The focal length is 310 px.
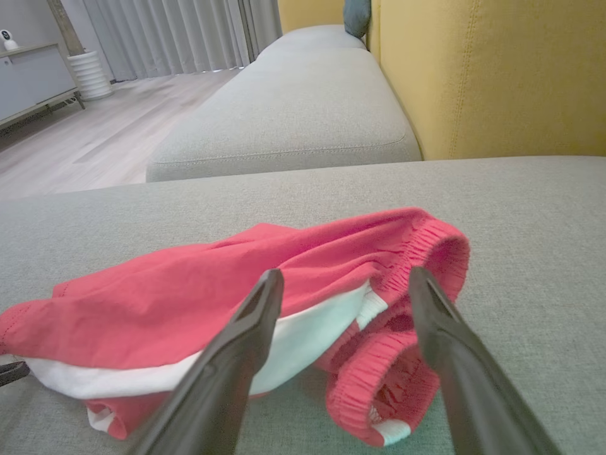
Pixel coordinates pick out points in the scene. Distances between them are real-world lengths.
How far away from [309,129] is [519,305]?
1.690 ft

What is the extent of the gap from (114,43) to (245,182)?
13.820 feet

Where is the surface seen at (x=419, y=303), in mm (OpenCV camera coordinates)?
(34, 22, 87)

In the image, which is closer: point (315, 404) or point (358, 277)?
point (358, 277)

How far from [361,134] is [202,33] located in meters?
3.606

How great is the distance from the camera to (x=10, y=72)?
2273 millimetres

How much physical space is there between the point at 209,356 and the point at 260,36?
397.6 centimetres

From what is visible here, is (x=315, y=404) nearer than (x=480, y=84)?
Yes

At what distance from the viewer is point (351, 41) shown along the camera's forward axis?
160.9 centimetres

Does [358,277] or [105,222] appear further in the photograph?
[105,222]

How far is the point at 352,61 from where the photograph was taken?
113.1cm

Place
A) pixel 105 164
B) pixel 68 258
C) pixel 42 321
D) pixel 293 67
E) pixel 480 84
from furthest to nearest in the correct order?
1. pixel 105 164
2. pixel 293 67
3. pixel 480 84
4. pixel 68 258
5. pixel 42 321

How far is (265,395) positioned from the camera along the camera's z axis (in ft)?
0.594

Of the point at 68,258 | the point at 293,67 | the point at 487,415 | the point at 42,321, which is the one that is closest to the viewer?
the point at 487,415

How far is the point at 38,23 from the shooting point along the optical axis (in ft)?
9.477

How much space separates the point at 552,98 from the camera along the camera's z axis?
1.428 feet

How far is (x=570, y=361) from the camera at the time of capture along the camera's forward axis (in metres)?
0.160

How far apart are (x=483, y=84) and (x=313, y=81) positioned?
0.546 meters

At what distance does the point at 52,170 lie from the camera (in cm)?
173.4

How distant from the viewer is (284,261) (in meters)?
0.173

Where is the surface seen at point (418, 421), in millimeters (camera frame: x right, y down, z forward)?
(57, 96, 140)

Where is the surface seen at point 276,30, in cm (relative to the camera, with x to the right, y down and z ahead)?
(-26.8, -204.4, 342.3)

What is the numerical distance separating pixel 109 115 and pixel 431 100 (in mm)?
2673
